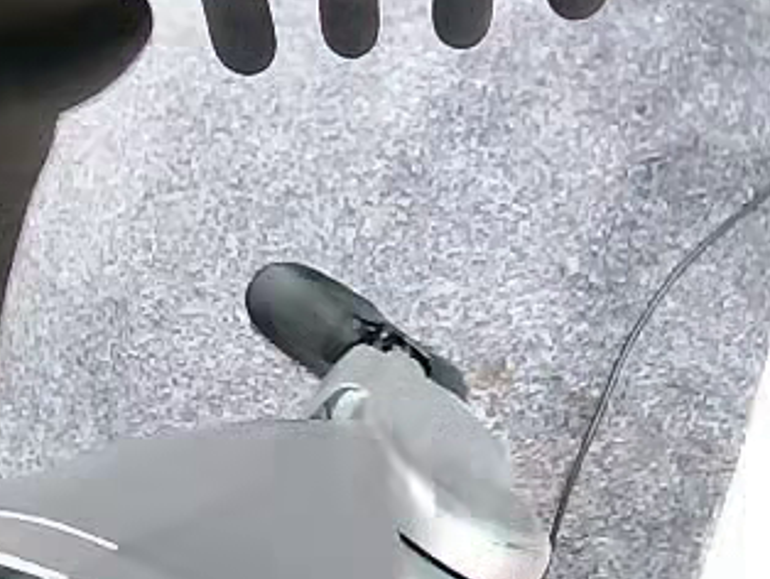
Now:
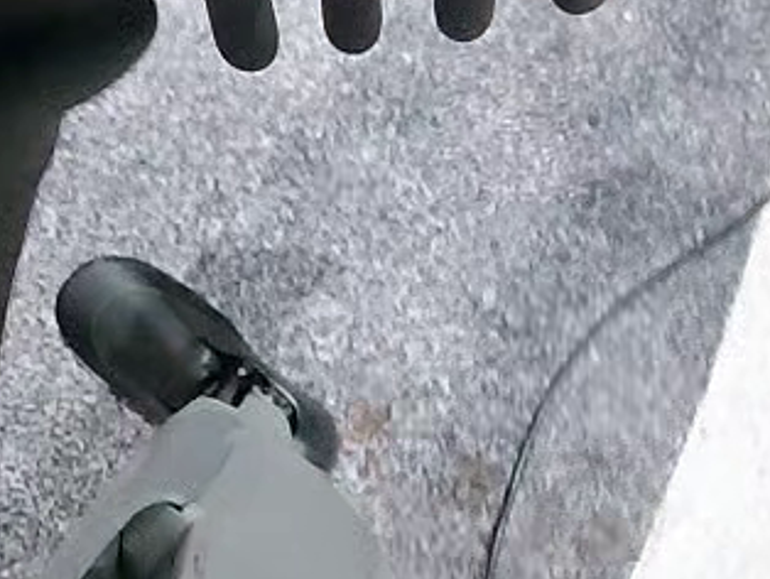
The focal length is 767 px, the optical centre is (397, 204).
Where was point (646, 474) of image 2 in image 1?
[730, 397]
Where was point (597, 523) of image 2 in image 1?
[692, 441]
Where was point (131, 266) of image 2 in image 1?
[295, 268]
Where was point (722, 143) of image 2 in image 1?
[758, 111]
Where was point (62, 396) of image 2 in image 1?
[258, 371]
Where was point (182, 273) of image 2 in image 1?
[330, 271]
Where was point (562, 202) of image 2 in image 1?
[623, 180]
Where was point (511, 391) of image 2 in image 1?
[602, 338]
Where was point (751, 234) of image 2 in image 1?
out of view
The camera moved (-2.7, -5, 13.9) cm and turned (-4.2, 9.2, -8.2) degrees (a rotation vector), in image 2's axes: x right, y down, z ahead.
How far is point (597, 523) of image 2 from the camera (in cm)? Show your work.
In image 1: (692, 441)
Lens distortion: small
With the camera's turn undone = (692, 441) rotated by (4.2, -9.2, 8.2) degrees = (524, 400)
Disparity in y = 400 − 523 = -123 px
Pixels from centre = 400 − 204 = 196 px
Depth = (focal length × move down − pixels from centre × move ahead) / disparity = (767 × (-5) − 196 × 13.9) / (-123) = (-3835 − 2724.4) / (-123) = -6559.4 / (-123) = 53.3 cm
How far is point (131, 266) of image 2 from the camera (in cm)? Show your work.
In image 1: (295, 268)
Lens distortion: small
With the camera's turn undone = (295, 268) rotated by (4.2, -9.2, 8.2) degrees = (162, 188)
Disparity in y = 188 − 266 = -78 px
Pixels from centre = 188 − 204 = -16 px
Depth = (focal length × move down − pixels from centre × move ahead) / disparity = (767 × (-5) − (-16) × 13.9) / (-78) = (-3835 − (-222.4)) / (-78) = -3612.6 / (-78) = 46.3 cm
